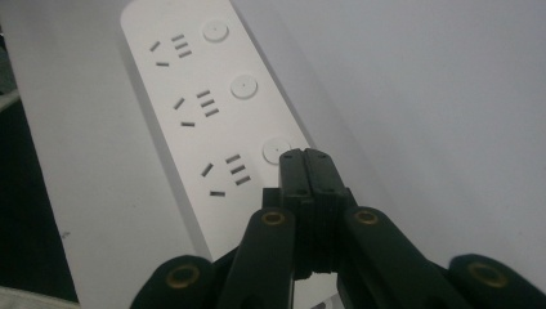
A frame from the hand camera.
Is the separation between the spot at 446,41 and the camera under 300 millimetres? Yes.
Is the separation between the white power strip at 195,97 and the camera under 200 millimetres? Yes.
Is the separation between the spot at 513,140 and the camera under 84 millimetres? No.
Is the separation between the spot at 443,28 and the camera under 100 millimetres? No.
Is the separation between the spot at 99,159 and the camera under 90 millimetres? No.
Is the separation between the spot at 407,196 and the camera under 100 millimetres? No.
